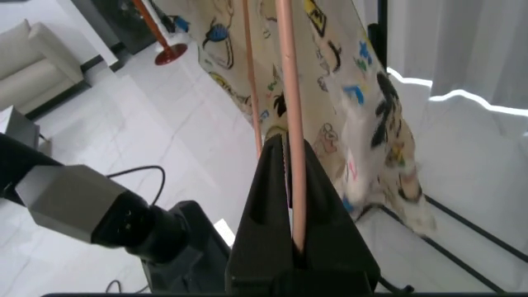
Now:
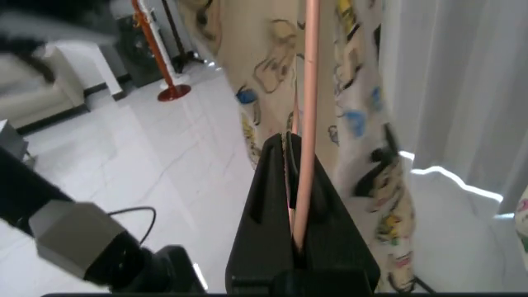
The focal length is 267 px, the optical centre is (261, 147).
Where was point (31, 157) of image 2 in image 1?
[46, 140]
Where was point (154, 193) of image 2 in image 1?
[168, 156]
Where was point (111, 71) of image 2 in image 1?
[103, 41]
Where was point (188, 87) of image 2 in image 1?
[184, 46]
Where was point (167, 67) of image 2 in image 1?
[158, 27]
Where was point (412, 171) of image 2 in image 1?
[430, 98]
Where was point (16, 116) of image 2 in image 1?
[21, 102]
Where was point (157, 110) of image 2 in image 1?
[157, 75]
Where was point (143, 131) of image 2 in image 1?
[147, 98]
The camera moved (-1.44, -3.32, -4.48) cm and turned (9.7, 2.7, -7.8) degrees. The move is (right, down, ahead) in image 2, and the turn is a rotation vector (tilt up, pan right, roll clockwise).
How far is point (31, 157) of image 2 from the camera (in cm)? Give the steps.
Match in image 1: (46, 140)
Lens distortion: small
Corrected for the turn = (46, 140) rotated by (-9.7, -2.7, 7.8) degrees = (24, 155)
Disparity in x = 24 - 31 = -7 px, too small to triangulate
Estimated depth: about 250.1 cm
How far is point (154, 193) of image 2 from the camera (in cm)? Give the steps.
Match in image 1: (168, 156)
Lens distortion: small
Corrected for the turn = (168, 156) rotated by (-9.7, -2.7, 7.8) degrees = (148, 188)
Disparity in x = 148 - 154 = -6 px, too small to triangulate
Estimated depth: about 175.3 cm
